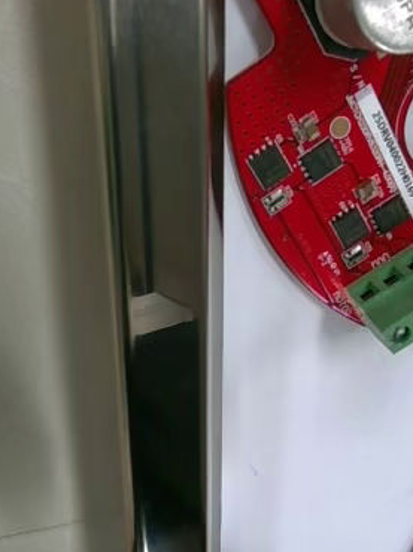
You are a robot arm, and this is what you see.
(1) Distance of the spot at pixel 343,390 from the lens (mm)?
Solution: 126
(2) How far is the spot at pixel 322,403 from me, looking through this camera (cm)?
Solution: 12
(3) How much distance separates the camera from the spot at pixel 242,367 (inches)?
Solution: 5
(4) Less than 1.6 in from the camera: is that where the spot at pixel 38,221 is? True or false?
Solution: false
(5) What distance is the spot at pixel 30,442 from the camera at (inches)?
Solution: 4
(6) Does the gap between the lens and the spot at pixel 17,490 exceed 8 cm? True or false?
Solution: true
